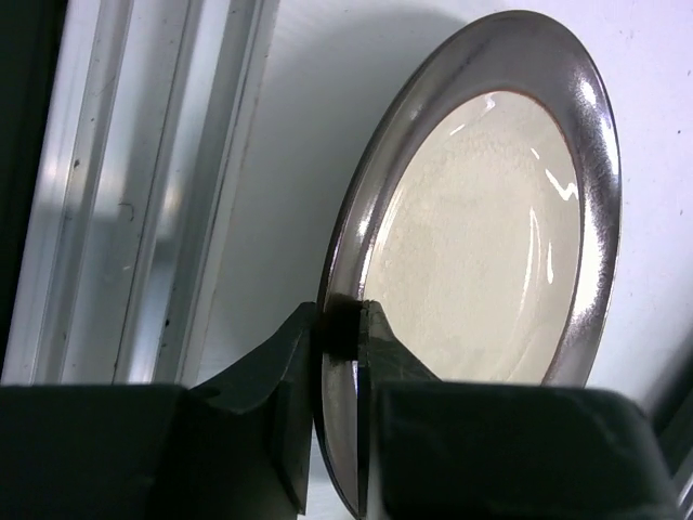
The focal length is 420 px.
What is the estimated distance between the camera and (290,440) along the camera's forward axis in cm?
7.4

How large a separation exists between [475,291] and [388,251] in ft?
0.212

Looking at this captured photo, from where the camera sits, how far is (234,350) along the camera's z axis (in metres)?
0.165

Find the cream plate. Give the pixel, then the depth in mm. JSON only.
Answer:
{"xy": [487, 238], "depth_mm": 207}

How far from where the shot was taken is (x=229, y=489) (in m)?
0.050

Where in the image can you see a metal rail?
(130, 184)

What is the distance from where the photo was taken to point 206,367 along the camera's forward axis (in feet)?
0.531

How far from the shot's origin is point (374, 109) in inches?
6.75

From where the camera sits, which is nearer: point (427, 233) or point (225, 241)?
point (225, 241)

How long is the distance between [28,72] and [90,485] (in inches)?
5.39

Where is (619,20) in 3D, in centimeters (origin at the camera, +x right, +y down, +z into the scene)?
(15.1, -13.7, 23.4)

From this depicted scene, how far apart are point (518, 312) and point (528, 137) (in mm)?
94

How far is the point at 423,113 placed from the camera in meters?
0.143

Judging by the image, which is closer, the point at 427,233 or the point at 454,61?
the point at 454,61

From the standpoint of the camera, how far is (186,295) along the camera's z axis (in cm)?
15.5

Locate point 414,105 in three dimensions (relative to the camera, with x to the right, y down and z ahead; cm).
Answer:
(2.1, -5.2, 13.8)

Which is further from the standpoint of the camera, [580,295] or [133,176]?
[580,295]

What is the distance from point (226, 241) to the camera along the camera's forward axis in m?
0.155

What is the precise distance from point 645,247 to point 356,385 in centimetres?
31.4
